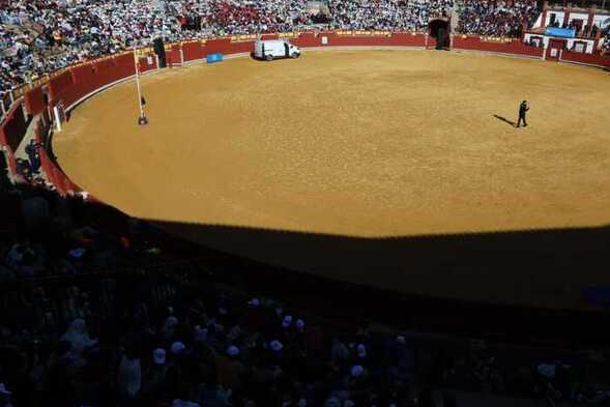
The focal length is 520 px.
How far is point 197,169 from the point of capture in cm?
2045

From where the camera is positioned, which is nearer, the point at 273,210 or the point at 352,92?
the point at 273,210

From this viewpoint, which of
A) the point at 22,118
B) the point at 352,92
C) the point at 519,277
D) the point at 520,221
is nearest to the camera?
the point at 519,277

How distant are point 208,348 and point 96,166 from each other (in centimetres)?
1501

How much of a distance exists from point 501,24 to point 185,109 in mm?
40238

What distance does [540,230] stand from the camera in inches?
604

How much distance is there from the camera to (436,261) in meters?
14.1

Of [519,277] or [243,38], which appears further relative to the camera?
[243,38]

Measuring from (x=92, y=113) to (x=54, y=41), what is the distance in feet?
36.9

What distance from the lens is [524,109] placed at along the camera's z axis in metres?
24.2

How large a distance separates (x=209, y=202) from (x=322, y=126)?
9.49 metres

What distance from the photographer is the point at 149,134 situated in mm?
24591

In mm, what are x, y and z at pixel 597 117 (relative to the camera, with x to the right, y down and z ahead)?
(16083, -4711, 26817)

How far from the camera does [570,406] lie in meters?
8.63

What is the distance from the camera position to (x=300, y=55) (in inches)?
1851

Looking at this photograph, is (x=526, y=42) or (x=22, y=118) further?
(x=526, y=42)

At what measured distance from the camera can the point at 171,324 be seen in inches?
330

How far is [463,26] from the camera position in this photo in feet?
179

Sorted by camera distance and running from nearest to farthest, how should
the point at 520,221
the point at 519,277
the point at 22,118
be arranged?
the point at 519,277 < the point at 520,221 < the point at 22,118

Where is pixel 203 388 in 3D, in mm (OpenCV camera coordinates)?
(-1228, 2287, 6902)

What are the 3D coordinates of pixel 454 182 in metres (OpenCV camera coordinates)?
(5.49, -0.76, 18.67)

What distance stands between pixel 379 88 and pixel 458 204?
18.2 meters

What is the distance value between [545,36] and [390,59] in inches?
655
